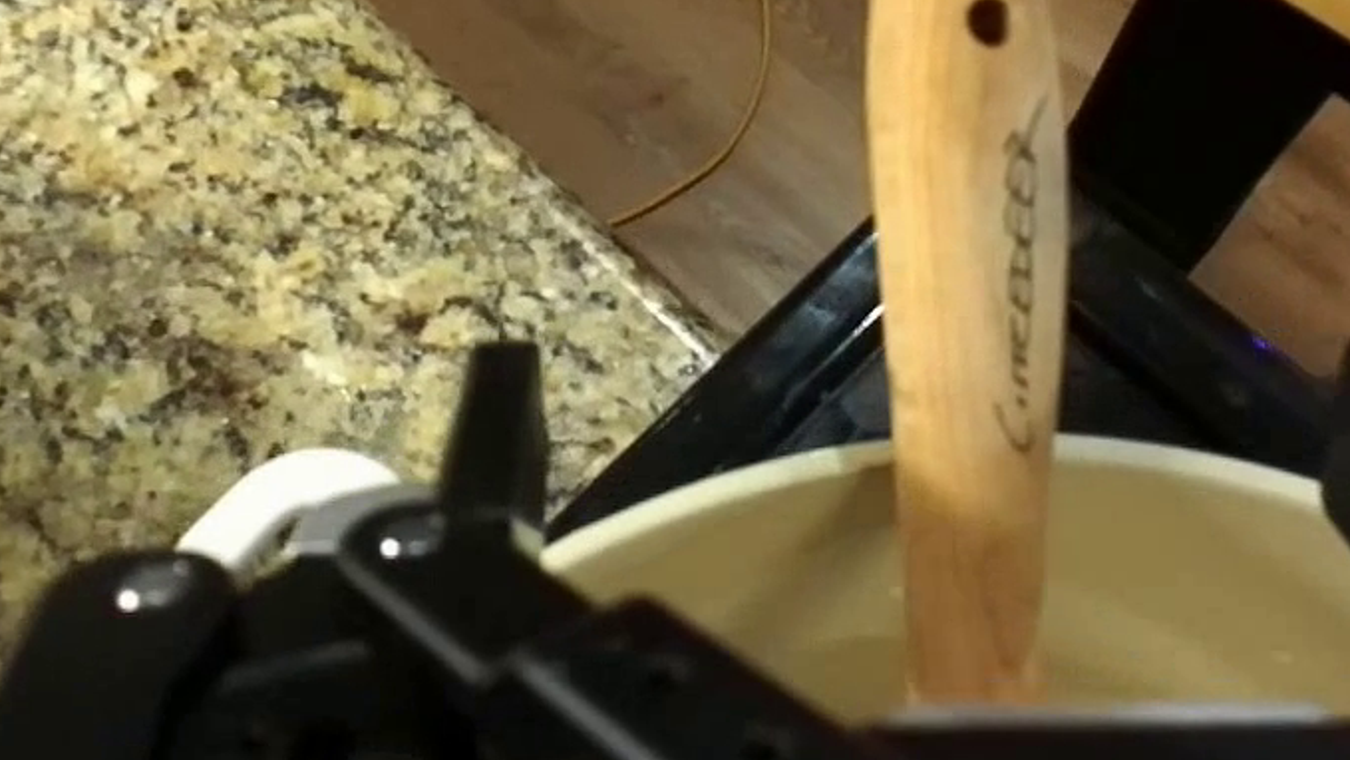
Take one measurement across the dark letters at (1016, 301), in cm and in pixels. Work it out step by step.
True size ≈ 3.8 cm
Edge pixels: (1010, 446), (1024, 122)
Apparent size = √((1024 - 1010)² + (446 - 122)²) = 324 px
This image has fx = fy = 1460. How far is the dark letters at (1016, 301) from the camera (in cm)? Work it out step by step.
Distance = focal length · true size / apparent size = 1460 · 3.8 / 324 = 17.1 cm
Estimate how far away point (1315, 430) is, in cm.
30.8
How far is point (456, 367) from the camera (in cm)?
37.3
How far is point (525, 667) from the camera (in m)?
0.092
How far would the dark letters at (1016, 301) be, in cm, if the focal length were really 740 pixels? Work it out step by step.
Distance = focal length · true size / apparent size = 740 · 3.8 / 324 = 8.7 cm
